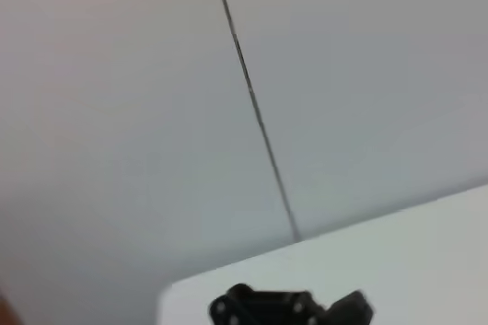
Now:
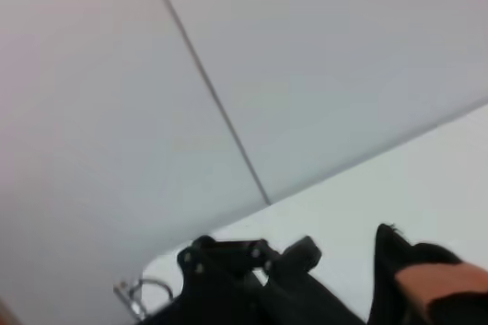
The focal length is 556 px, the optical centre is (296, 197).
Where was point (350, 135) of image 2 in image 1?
[393, 178]
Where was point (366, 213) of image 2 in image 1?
[405, 269]
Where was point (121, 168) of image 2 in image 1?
[150, 186]
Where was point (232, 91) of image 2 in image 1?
[277, 121]
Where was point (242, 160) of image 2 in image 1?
[277, 192]
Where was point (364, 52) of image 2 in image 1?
[421, 95]
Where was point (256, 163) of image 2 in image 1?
[291, 196]
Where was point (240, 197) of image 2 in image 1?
[270, 229]
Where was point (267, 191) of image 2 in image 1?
[298, 225]
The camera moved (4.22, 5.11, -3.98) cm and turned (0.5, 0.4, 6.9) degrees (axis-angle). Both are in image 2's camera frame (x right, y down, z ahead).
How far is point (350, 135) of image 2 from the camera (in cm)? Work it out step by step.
Match in image 1: (393, 178)
Lens distortion: small
With the camera's turn undone = (393, 178) rotated by (-0.5, -0.4, -6.9) degrees = (386, 172)
Parallax in y = 172 − 135 = 37 px
Pixels from centre = 172 − 197 = -25 px
Depth = (focal length × move down − pixels from centre × move ahead) / parallax = (556 × 5.11 − (-25) × (-3.98)) / 37 = (2841.16 − 99.5) / 37 = 2741.66 / 37 = 74.1 cm
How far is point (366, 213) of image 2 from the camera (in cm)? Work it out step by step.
Match in image 1: (405, 269)
Lens distortion: small
With the camera's turn undone = (405, 269) rotated by (-0.5, -0.4, -6.9) degrees = (409, 260)
Parallax in y = 260 − 213 = 47 px
Pixels from centre = 260 − 197 = 63 px
Depth = (focal length × move down − pixels from centre × move ahead) / parallax = (556 × 5.11 − 63 × (-3.98)) / 47 = (2841.16 − (-250.74)) / 47 = 3091.9 / 47 = 65.8 cm
